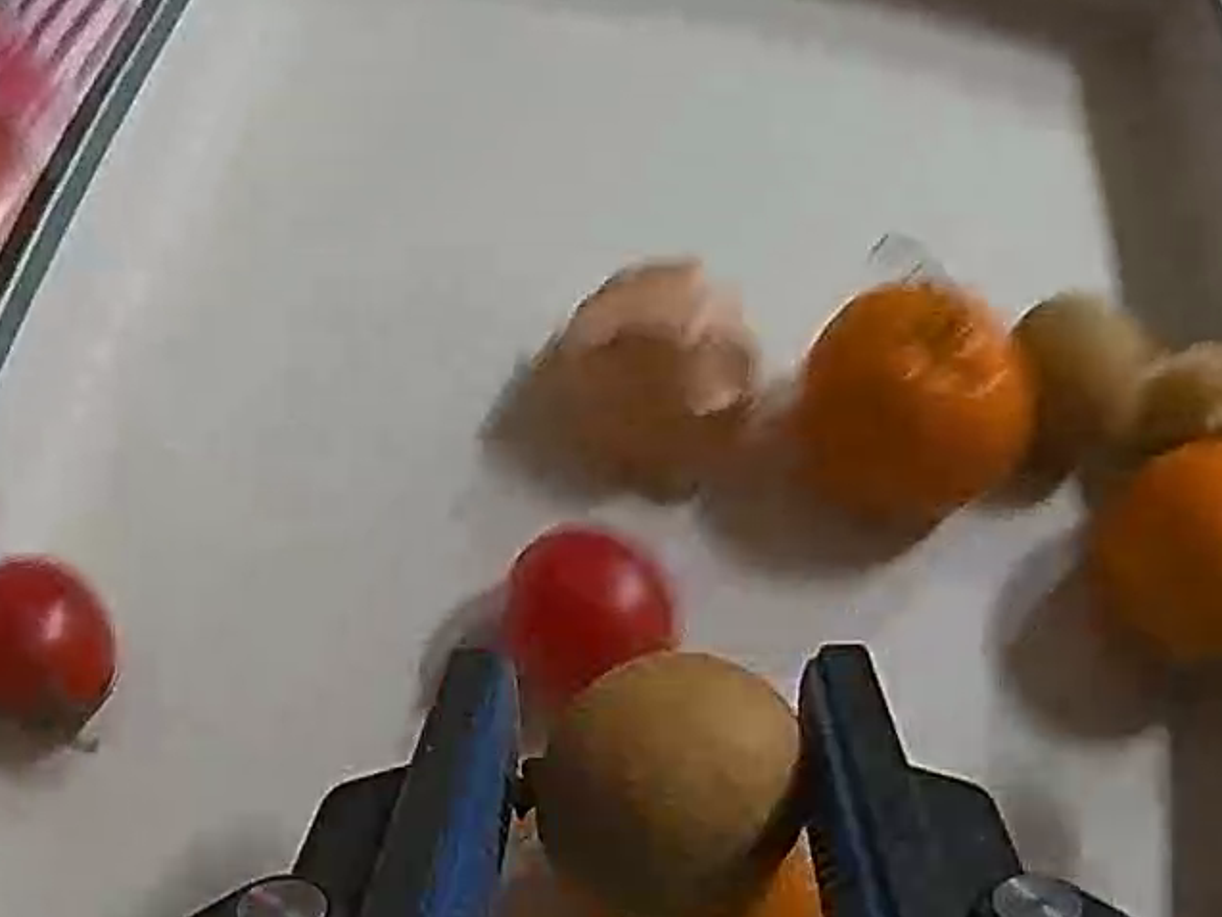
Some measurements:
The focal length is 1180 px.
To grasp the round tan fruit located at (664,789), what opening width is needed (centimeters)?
Around 2.4 centimeters.
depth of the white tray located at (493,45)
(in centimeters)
Around 23.2 centimeters.
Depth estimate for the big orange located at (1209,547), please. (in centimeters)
Around 15.7 centimeters.
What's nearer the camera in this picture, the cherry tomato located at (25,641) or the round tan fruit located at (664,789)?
The round tan fruit.
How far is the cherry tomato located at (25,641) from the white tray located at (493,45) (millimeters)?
Around 149 millimeters.
